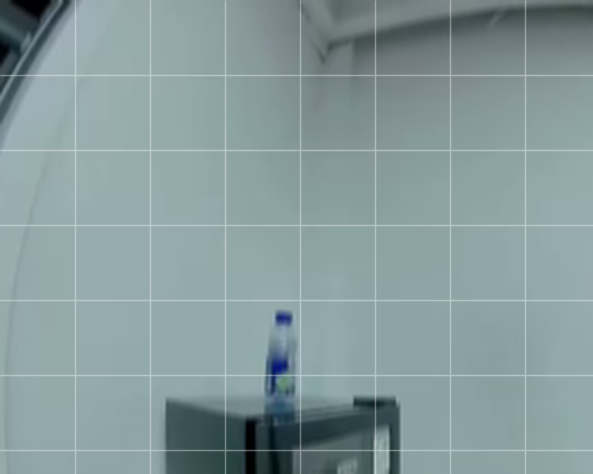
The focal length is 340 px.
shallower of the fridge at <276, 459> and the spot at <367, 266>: The fridge at <276, 459>.
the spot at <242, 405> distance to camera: 0.64 meters.
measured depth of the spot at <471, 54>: 1.36 meters.
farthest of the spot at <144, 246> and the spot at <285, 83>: The spot at <285, 83>.
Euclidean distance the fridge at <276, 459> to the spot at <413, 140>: 1.27 meters.
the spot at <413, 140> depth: 1.35 meters.
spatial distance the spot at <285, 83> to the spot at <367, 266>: 0.83 meters.
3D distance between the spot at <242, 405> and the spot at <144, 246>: 0.43 meters.
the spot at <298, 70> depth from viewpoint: 1.52 meters.
